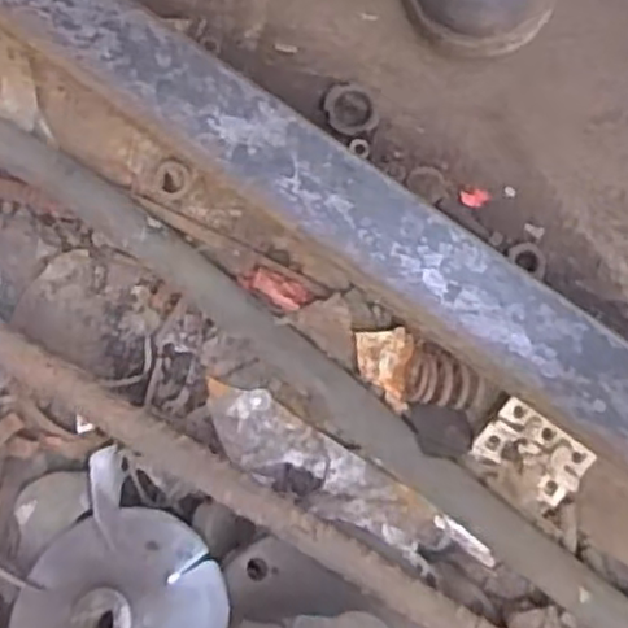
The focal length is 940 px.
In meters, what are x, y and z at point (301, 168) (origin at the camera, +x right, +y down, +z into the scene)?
(-0.005, -0.058, 0.368)

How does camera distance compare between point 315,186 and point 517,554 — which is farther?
point 517,554

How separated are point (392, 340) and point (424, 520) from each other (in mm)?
80

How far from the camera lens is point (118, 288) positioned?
1.430 feet

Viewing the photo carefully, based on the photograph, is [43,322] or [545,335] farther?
[43,322]

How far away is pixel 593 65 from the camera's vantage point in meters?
0.48

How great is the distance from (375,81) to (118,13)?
0.15 meters

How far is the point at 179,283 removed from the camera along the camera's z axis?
41.4 cm

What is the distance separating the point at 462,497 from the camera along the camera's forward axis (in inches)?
16.53

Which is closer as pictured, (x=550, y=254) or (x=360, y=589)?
(x=360, y=589)

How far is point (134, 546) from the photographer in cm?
39.9

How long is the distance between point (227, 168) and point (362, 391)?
119 mm

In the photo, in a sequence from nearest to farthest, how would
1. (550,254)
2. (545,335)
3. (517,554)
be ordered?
(545,335) < (517,554) < (550,254)

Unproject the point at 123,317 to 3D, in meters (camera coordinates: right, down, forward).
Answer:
(-0.088, 0.001, 0.436)

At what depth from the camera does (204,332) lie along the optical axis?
1.440 feet

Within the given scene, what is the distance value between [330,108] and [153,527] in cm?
21.3

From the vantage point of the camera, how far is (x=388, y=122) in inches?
18.36

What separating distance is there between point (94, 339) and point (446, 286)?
0.17 meters

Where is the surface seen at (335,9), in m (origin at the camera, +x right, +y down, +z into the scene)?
(0.011, -0.157, 0.472)

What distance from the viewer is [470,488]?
420 millimetres

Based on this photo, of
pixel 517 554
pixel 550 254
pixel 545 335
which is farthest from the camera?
pixel 550 254

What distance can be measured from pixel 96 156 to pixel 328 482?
0.18 m

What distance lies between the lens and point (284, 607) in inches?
15.41
